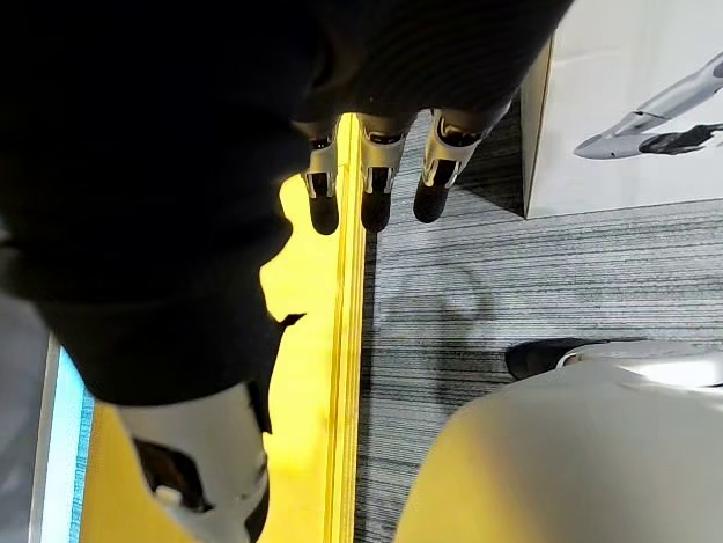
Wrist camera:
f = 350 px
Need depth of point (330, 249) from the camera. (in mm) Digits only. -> 448
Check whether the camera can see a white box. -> yep
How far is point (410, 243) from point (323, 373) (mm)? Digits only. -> 296
